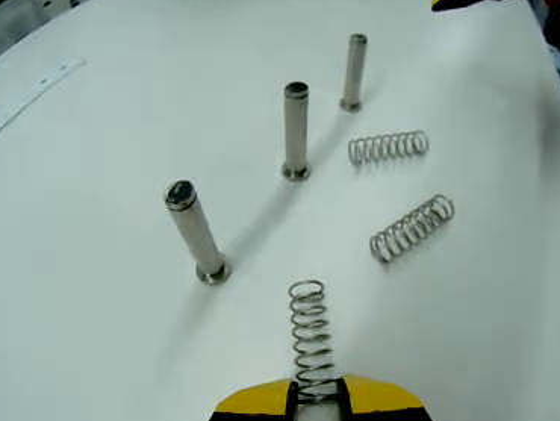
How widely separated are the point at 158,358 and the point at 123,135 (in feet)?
0.575

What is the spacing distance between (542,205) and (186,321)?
24.0 cm

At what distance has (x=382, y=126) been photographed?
0.220m

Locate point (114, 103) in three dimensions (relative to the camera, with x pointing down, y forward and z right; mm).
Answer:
(-102, 263, -157)

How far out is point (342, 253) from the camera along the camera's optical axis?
0.522 feet

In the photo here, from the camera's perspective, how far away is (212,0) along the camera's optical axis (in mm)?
452

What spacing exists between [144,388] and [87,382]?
3.4 cm

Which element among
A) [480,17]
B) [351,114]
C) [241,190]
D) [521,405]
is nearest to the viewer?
[521,405]

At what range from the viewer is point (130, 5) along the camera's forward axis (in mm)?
523

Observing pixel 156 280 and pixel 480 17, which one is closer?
pixel 156 280

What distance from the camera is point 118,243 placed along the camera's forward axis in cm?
17.0

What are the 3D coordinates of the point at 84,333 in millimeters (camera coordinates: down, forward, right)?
(62, 137, -105)

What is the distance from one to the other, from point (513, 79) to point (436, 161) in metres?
0.229

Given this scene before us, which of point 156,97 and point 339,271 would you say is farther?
point 156,97

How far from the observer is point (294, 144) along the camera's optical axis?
0.170 meters

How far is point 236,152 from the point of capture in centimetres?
20.8

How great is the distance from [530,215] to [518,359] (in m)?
0.102

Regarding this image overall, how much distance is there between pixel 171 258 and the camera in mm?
162

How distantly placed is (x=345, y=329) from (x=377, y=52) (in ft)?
0.937

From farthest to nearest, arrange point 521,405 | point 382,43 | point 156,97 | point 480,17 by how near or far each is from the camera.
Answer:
point 480,17
point 382,43
point 156,97
point 521,405

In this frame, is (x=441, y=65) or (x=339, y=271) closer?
(x=339, y=271)

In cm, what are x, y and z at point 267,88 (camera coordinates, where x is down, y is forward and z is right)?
(-10.2, 25.5, -1.2)

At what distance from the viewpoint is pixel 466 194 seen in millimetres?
180
